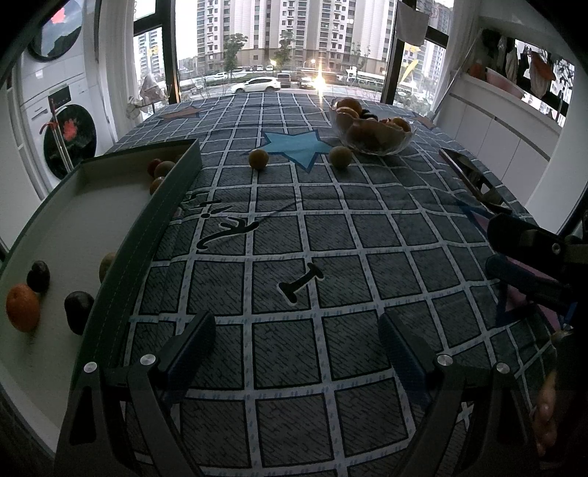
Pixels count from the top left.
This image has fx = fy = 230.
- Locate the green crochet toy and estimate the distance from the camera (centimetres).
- This photo doesn't show any green crochet toy.
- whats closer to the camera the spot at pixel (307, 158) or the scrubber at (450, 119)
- I can't answer that: there isn't a scrubber in the photo.
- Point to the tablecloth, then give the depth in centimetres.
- (294, 238), 16.3 centimetres
